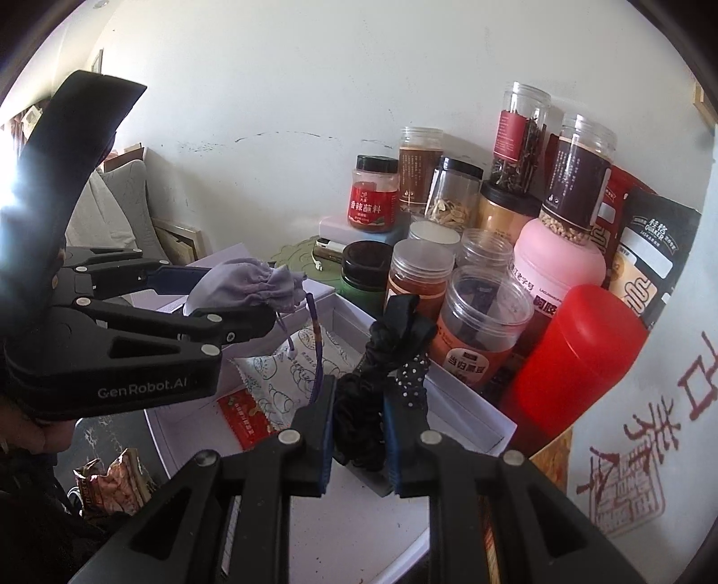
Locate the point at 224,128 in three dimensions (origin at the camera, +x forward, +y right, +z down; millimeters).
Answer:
(480, -306, -419)

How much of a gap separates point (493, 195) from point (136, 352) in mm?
344

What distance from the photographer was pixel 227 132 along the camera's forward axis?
0.483 meters

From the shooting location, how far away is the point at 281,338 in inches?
10.50

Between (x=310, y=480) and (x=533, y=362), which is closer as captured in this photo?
(x=310, y=480)

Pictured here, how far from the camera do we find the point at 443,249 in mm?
262

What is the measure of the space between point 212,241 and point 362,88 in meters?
0.610

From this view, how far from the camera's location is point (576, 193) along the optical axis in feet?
0.557

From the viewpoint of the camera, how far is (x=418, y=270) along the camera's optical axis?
241 mm

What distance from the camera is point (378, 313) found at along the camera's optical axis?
1.056 ft

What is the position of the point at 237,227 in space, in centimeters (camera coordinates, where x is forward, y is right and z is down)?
(63.2, -30.3, -21.0)

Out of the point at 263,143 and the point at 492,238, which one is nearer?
the point at 492,238

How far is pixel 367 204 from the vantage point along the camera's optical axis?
0.364 meters

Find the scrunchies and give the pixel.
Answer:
[363,417]

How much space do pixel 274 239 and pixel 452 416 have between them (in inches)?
20.47

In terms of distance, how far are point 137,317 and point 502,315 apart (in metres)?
0.242

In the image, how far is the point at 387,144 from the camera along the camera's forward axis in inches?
14.19

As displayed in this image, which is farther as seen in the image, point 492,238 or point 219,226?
point 219,226
